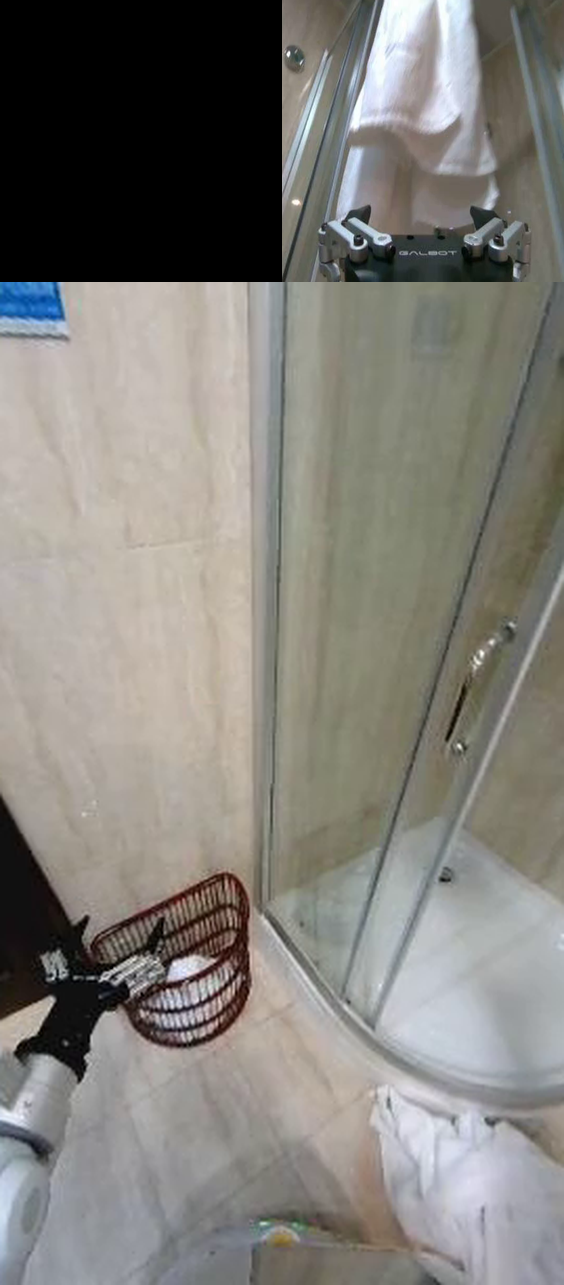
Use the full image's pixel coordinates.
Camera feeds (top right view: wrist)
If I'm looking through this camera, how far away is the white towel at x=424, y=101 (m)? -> 0.38 meters.
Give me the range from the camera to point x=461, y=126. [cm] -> 37 centimeters.
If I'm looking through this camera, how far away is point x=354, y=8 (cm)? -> 88 centimeters.
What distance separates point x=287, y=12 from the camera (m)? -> 1.01 meters.
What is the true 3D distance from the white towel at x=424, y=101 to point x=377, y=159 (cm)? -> 12 centimeters.
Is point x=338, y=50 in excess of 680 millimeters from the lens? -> Yep.
